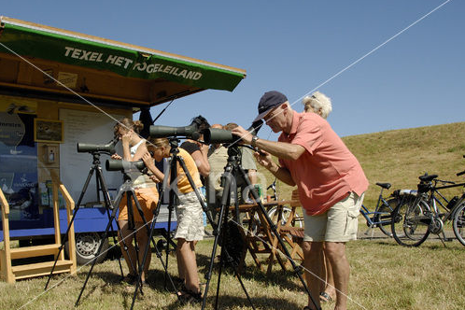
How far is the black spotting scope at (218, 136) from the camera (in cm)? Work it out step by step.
Opposite edges: (202, 137), (238, 137)
Real size ≈ 24.5 cm
Size in pixels = 238 − 202 = 36 px
Focal length ≈ 420 px
Distance = focal length × real size / size in pixels = 420 × 24.5 / 36 = 285.8 cm
